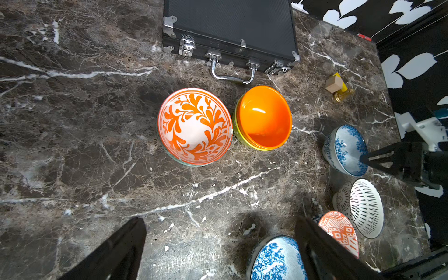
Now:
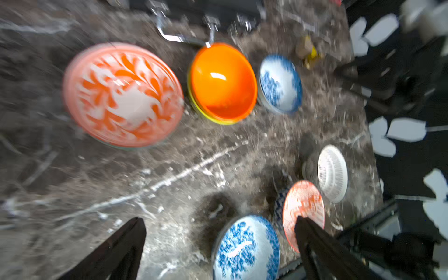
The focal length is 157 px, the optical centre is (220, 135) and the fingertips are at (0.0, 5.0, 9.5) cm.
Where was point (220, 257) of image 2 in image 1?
[253, 274]
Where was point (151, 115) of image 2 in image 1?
[205, 139]
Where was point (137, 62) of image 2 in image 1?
[200, 100]
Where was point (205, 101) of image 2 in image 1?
[247, 129]
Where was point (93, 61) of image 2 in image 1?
[173, 99]
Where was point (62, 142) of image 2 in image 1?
[139, 155]
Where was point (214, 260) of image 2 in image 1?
[248, 276]
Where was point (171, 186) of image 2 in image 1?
[213, 200]
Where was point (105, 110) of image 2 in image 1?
[174, 134]
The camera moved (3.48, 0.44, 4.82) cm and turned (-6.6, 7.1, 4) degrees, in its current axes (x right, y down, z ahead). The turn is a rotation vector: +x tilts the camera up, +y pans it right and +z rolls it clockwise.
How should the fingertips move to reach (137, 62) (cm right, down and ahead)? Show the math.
In image 1: (200, 100)
Lens distortion: small
Corrected for the turn = (200, 100) rotated by (6.6, -7.1, -4) degrees = (176, 82)
Parallax in x = 176 − 137 = 39 px
Pixels from centre = 176 − 220 = -44 px
Depth = (focal length × move right − pixels from centre × move ahead) / parallax = (157 × 3.48 − (-44) × 4.82) / 39 = (546.36 − (-212.08)) / 39 = 758.44 / 39 = 19.4 cm
Right of the camera ≈ -10.2 cm
Down from the camera ≈ -8.4 cm
From the fingertips = (right, down, depth) − fingertips = (-10.2, -8.4, 19.4) − (0.0, 5.0, 9.5) = (-10.2, -13.4, 9.9) cm
Would the fingertips close on that exact spot? no
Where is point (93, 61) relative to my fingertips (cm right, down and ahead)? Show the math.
In image 1: (173, 99)
Lens distortion: small
Corrected for the turn = (173, 99) rotated by (6.6, -7.1, -4) degrees = (146, 81)
Parallax in x = 146 − 93 = 53 px
Pixels from centre = 146 − 220 = -74 px
Depth = (focal length × move right − pixels from centre × move ahead) / parallax = (157 × 3.48 − (-74) × 4.82) / 53 = (546.36 − (-356.68)) / 53 = 903.04 / 53 = 17.0 cm
Right of the camera ≈ -13.7 cm
Down from the camera ≈ -7.5 cm
From the fingertips = (right, down, depth) − fingertips = (-13.7, -7.5, 17.0) − (0.0, 5.0, 9.5) = (-13.7, -12.5, 7.5) cm
Would the fingertips close on that exact spot? no
